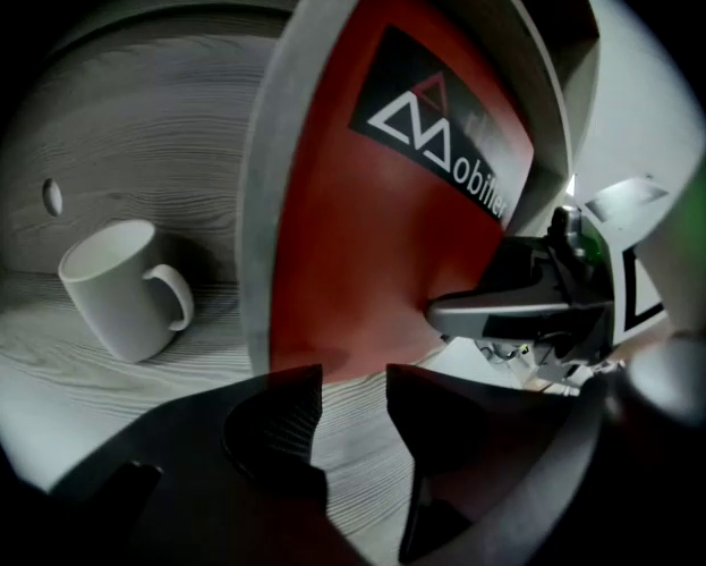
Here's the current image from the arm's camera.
Of pixel (363, 421) and pixel (445, 365), which lies nearer to the camera?
Answer: Pixel (363, 421)
If I'm looking through this camera, how far away is pixel (260, 322) (cm)?
Answer: 7 cm
i need the depth for pixel (445, 362)
(Unit: cm)
Answer: 22 cm
Which sits in front relative to the camera, pixel (260, 327) or pixel (204, 365)?
Answer: Pixel (260, 327)
